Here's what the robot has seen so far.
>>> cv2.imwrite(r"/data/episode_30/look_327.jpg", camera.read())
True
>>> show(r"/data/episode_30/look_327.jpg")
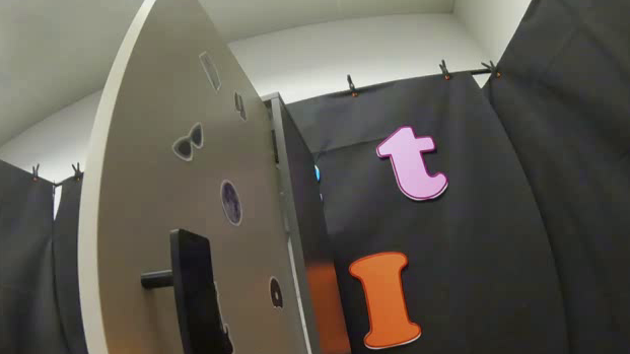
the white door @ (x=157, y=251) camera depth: 5.7 inches
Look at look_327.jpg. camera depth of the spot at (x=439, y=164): 34.6 inches
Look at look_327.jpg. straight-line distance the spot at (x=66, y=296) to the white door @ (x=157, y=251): 37.2 inches
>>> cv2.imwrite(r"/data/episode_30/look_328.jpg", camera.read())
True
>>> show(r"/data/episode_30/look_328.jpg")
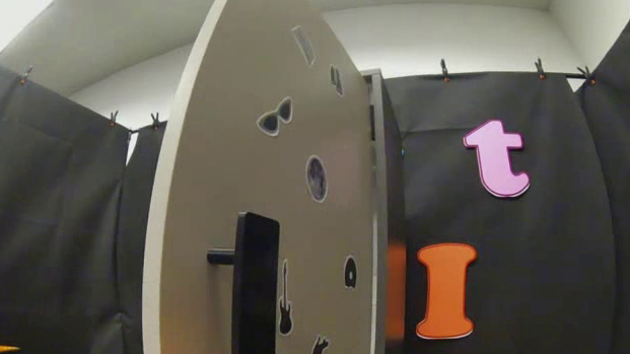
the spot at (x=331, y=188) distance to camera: 12.3 inches
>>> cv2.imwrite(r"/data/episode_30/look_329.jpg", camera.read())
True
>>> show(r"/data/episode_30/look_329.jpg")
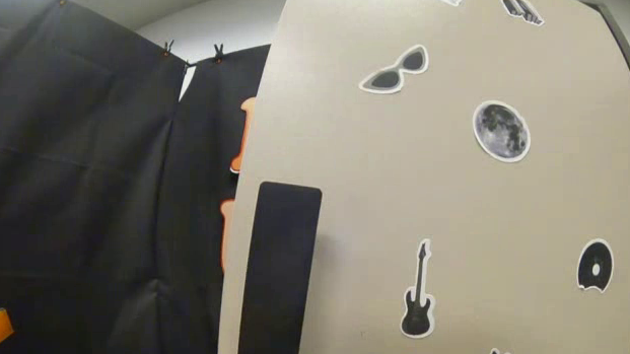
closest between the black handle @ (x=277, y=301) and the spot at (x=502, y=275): The black handle @ (x=277, y=301)
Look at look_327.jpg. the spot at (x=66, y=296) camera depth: 27.9 inches
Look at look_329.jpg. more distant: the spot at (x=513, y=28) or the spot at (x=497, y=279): The spot at (x=513, y=28)
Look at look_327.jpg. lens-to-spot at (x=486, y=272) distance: 27.9 inches
